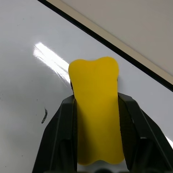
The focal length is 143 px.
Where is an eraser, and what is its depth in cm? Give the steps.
Pixel: (97, 108)
Edges: (92, 60), (102, 159)
Size in pixels = √((102 − 92)² + (159 − 60)²) = 100 px
Physical size ≈ 6.4 cm
Distance from the camera = focal length × physical size ÷ size in pixels = 143 × 6.4 ÷ 100 = 9.2 cm
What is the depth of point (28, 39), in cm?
13.2
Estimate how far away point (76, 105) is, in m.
0.09
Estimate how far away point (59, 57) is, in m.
0.13
